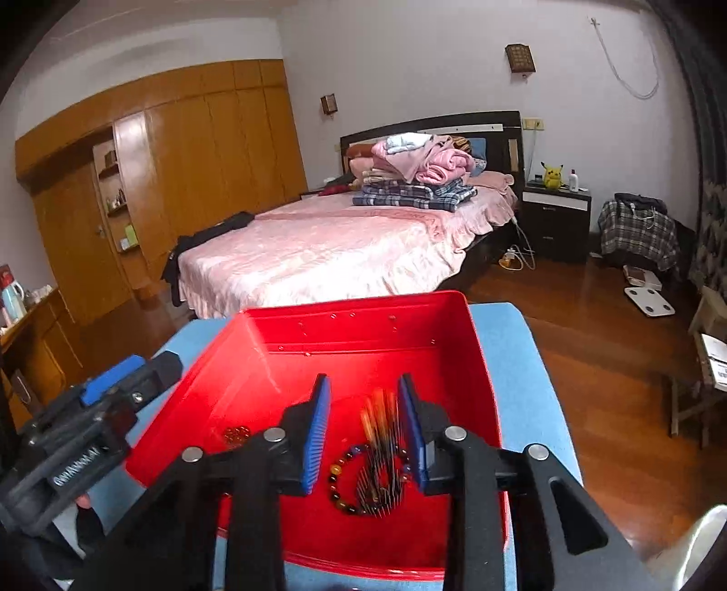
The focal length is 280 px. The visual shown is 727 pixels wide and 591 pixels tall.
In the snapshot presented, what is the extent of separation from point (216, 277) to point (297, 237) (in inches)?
13.73

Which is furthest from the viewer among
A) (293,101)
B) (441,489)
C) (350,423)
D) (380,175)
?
(293,101)

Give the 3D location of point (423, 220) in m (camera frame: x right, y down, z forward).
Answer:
(0.237, -0.356, 1.052)

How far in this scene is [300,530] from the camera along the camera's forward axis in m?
0.147

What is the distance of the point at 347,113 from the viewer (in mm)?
2513

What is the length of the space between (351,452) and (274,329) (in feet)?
0.580

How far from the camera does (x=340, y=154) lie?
289.4 centimetres

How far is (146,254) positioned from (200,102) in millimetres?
1836

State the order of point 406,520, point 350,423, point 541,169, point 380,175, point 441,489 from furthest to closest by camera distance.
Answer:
1. point 541,169
2. point 380,175
3. point 350,423
4. point 406,520
5. point 441,489

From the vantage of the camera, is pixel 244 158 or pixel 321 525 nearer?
pixel 321 525

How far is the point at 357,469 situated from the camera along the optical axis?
7.28 inches

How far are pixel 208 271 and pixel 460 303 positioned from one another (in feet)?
3.306

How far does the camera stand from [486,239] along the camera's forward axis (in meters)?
1.415

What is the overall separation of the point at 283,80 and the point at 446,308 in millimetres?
4111

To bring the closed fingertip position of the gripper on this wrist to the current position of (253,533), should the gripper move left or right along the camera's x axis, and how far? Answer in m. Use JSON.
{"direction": "left", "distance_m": 0.024}

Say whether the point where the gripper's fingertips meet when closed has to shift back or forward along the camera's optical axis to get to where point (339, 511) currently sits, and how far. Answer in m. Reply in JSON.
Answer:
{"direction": "forward", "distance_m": 0.029}

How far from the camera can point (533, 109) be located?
136.8 cm

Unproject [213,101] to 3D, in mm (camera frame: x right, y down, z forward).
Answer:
(-1749, -2423, 2208)

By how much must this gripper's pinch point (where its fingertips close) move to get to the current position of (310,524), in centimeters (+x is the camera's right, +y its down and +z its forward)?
(-3.9, 11.4, 2.2)

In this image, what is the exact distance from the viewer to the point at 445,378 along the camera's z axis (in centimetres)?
25.3

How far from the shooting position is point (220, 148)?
99.23 inches

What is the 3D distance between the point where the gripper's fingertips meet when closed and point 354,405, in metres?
0.129

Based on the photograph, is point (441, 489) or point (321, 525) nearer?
point (441, 489)

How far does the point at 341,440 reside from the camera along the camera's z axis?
215 mm

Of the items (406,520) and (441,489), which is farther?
(406,520)

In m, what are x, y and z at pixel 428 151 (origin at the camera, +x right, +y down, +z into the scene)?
(0.287, -0.706, 1.079)

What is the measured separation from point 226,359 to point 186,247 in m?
1.598
